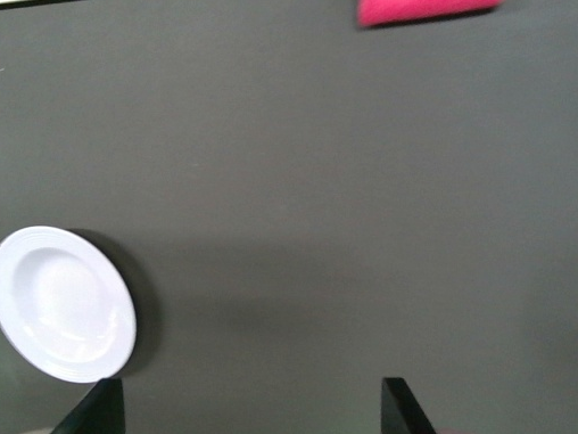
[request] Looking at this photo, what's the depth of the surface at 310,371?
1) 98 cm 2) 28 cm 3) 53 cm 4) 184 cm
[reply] 3)
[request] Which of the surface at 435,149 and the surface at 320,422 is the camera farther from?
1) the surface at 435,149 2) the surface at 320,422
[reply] 2)
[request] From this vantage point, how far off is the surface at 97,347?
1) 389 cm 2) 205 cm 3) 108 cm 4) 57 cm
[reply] 4)
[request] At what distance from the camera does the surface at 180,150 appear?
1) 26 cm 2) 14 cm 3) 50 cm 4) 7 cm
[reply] 3)
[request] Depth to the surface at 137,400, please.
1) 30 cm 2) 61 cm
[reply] 2)
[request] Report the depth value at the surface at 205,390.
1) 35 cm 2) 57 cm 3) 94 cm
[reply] 2)
